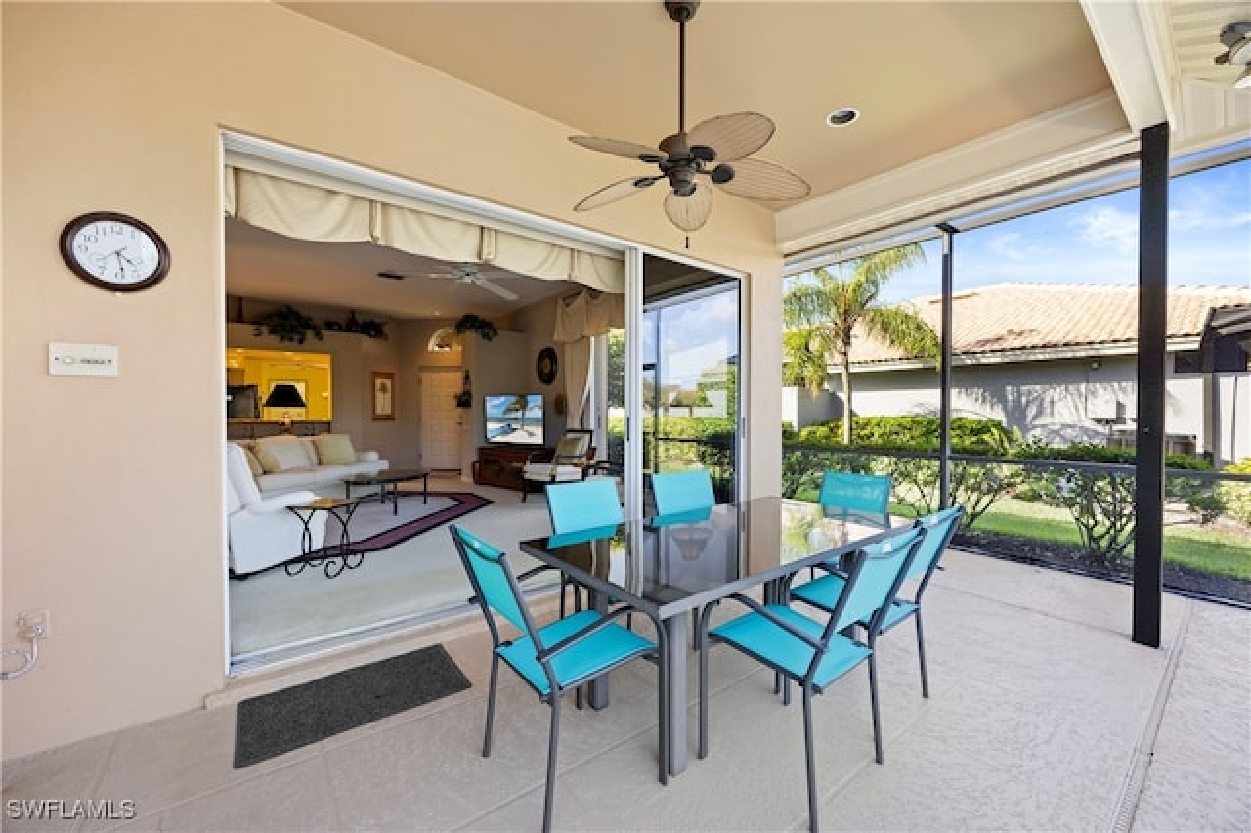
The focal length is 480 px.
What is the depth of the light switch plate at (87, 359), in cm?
174.8
